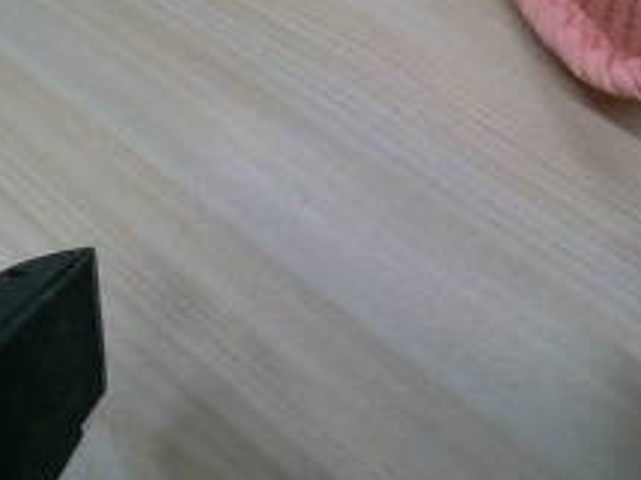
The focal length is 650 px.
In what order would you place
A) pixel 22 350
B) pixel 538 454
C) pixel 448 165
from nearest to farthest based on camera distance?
pixel 22 350 → pixel 538 454 → pixel 448 165

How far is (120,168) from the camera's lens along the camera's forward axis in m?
0.13

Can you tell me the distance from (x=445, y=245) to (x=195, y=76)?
0.217ft

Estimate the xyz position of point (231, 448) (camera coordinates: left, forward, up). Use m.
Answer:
(0.015, 0.107, -0.034)

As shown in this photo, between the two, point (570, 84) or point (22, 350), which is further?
point (570, 84)

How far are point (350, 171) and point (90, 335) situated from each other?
6.4cm

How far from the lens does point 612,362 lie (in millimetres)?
109

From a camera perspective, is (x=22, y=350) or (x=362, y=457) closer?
(x=22, y=350)

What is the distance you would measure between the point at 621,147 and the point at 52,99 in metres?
0.12

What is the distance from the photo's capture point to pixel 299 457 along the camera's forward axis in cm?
10.6

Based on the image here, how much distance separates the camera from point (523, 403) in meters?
0.11

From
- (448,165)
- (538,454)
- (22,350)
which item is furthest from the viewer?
(448,165)

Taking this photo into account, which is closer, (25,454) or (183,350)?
(25,454)

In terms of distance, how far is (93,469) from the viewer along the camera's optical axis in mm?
107

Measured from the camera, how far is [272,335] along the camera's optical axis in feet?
0.38

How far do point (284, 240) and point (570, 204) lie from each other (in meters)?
0.06

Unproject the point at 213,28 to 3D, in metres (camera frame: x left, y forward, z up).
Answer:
(0.024, 0.147, 0.048)

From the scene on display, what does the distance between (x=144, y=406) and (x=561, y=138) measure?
0.09m

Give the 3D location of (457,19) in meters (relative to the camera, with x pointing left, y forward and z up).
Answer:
(-0.031, 0.143, 0.050)

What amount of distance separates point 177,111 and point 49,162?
0.03m

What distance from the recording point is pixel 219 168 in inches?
5.14

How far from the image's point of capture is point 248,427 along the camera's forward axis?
109 millimetres

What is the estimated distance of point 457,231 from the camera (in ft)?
0.40
